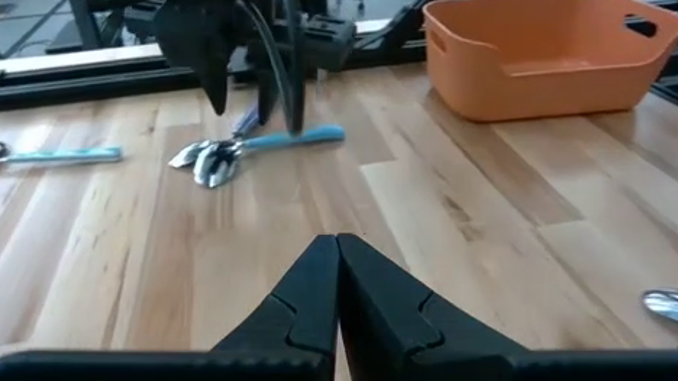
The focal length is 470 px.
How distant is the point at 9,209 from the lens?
13.59 inches

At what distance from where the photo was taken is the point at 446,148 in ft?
1.34

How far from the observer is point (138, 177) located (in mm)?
379

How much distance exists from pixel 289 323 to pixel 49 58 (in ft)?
2.34

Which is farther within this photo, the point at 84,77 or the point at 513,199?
the point at 84,77

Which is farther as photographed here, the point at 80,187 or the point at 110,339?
the point at 80,187

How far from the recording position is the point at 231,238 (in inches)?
12.52

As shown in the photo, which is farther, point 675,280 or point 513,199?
point 513,199

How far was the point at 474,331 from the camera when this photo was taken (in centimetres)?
6.6

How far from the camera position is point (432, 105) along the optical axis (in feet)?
1.56

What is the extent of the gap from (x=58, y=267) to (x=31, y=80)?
35.0cm

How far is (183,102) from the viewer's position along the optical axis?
0.50 m

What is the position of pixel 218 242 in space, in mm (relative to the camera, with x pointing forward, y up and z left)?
(315, -35, 83)

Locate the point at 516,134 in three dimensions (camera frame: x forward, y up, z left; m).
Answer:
(0.426, 0.050, -0.155)

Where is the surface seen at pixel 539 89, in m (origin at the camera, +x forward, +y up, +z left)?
(0.416, 0.088, -0.172)

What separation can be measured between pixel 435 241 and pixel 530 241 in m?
0.06

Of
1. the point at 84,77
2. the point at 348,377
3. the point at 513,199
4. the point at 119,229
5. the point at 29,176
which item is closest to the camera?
the point at 348,377

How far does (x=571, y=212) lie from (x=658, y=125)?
17.0cm

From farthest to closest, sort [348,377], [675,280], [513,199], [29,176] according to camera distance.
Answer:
[29,176]
[513,199]
[675,280]
[348,377]

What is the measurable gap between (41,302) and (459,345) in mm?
292

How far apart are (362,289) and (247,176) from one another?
12.22 inches

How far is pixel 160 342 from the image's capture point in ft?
0.82

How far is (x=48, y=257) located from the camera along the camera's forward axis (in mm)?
303
